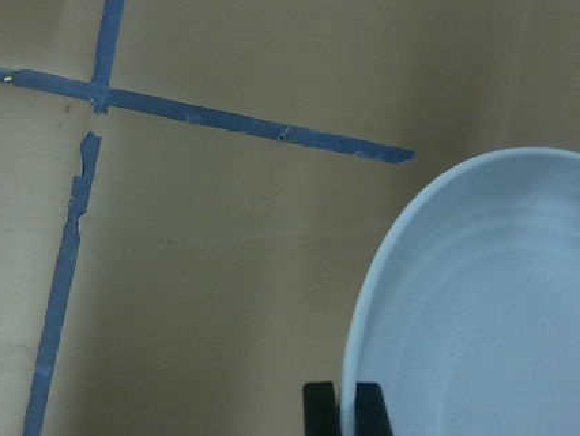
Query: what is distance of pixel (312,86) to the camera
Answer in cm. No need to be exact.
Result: Around 37 cm
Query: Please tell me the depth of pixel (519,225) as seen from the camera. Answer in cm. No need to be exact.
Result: Around 21 cm
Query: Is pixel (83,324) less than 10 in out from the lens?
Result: No
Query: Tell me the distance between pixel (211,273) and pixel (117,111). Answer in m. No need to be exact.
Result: Around 0.11 m
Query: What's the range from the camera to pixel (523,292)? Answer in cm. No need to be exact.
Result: Around 20 cm
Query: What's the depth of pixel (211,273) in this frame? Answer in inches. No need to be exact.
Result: Around 14 in
